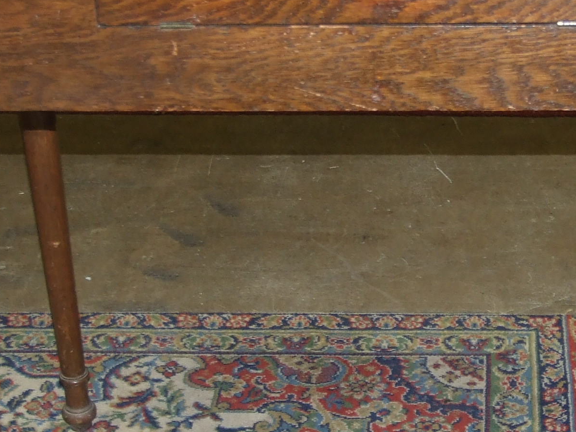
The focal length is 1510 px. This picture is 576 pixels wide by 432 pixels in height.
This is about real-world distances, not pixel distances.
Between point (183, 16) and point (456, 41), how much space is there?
1.01 feet

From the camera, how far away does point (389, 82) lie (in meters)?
1.72

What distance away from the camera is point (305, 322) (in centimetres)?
276

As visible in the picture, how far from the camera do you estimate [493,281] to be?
2.83 metres

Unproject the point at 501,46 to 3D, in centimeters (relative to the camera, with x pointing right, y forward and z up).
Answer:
(24, 168, 19)

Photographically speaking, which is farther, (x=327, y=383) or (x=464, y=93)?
(x=327, y=383)

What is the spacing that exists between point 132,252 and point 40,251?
302 mm

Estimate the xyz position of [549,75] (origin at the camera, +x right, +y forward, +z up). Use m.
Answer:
(0.30, 1.69, 0.16)

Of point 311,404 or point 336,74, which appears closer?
point 336,74

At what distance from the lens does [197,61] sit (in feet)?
5.70

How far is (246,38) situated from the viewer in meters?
1.72

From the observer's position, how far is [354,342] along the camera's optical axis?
8.83 feet

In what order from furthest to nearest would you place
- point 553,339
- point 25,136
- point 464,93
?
point 553,339
point 25,136
point 464,93

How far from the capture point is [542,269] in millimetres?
2853

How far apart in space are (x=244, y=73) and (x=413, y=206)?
1395 millimetres

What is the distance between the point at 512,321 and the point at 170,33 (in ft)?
3.92

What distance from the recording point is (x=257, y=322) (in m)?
2.77

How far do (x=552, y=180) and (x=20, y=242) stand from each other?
110 cm

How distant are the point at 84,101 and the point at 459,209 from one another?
1.42m

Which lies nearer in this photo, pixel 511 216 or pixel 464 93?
pixel 464 93

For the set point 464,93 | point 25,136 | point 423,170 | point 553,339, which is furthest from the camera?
point 423,170

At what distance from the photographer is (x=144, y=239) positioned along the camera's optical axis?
305 centimetres

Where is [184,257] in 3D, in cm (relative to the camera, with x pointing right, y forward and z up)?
(-20, 298, -8)
